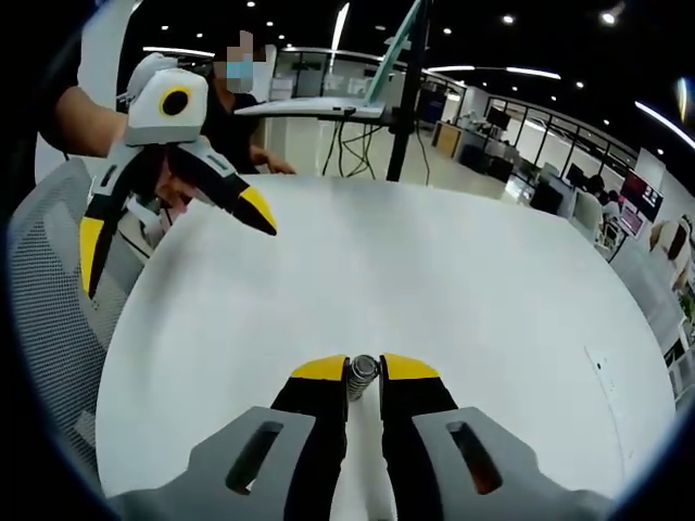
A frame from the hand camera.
Not the pixel distance, the real one: how far is the spot at pixel <467, 265> from the spot at pixel <414, 258>? A rough figure will do. Say it as you would aloud.
Eight centimetres
Find which of the spot at pixel <355, 371> and the spot at pixel <414, 258> lies farther from the camera.
The spot at pixel <414, 258>
Along the viewing direction, how far away is the spot at pixel <476, 186>? A rough figure will do. Say it as you would aloud.
Three hundred twenty-seven centimetres
What's the range from the camera to the spot at pixel <469, 159>? A rough figure will do. Say it as you would aloud.
Four hundred three centimetres
How much distance lies between the spot at pixel <476, 186> and the spot at pixel <355, 371>, point to point? A rough figure will do. Say it as you would aloud.
Three hundred ninety centimetres
